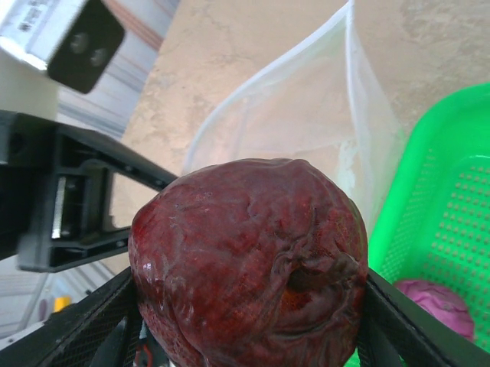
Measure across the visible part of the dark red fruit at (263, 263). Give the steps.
Real size ≈ 6.8 cm
Edges: (130, 263), (367, 263)
Size in the image = 367 - 130 = 237 px
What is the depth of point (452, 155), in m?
0.310
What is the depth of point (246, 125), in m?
0.484
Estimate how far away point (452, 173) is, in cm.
32.4
